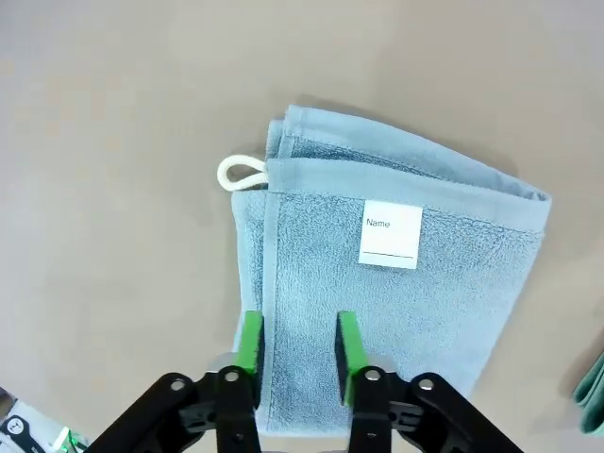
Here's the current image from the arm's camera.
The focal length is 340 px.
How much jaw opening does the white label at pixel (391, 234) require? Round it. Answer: about 3 centimetres
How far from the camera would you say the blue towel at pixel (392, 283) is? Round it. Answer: about 18 centimetres
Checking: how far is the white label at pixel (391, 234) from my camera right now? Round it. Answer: about 18 centimetres
